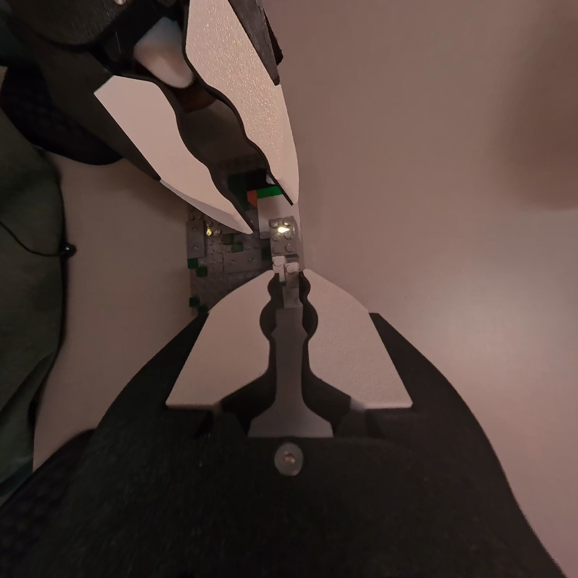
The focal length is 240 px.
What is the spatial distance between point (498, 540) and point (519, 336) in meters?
0.162

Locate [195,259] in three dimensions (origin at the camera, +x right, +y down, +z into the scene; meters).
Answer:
(-0.080, -0.025, 0.207)

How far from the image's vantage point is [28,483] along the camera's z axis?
20.4 cm

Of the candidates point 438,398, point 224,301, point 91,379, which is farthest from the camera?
point 91,379

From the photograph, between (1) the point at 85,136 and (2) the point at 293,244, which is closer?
(2) the point at 293,244

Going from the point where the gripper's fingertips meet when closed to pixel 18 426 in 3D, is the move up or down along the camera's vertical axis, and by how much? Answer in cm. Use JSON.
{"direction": "down", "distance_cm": 13.5}

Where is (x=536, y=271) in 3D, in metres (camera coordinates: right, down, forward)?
(0.159, -0.011, 0.156)

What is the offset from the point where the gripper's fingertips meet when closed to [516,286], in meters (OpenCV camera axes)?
(0.148, 0.007, 0.013)

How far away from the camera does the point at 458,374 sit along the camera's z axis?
16.1cm

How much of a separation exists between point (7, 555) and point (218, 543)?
0.328 meters

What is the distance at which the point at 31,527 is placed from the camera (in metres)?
0.198

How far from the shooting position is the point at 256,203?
194 millimetres

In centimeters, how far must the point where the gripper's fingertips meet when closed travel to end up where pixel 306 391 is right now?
8.1

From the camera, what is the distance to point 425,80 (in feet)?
0.589

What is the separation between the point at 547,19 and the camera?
0.543 feet

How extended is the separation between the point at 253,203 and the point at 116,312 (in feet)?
0.522

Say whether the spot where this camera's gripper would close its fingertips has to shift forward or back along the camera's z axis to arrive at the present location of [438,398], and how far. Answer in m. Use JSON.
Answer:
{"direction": "back", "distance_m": 0.079}

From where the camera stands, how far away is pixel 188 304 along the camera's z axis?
207mm

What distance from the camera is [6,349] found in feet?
0.674

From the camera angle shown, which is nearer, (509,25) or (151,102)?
(151,102)

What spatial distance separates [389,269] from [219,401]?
5.90 inches

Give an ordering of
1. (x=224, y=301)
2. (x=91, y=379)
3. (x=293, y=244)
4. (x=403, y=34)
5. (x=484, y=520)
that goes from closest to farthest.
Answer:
(x=484, y=520)
(x=224, y=301)
(x=293, y=244)
(x=403, y=34)
(x=91, y=379)

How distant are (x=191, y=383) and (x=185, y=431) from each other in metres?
0.013

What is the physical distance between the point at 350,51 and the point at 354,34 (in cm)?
1.4

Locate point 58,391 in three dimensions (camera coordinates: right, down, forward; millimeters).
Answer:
(-217, 97, 228)

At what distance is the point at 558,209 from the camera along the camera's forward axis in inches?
6.14

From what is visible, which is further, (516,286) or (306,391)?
(516,286)
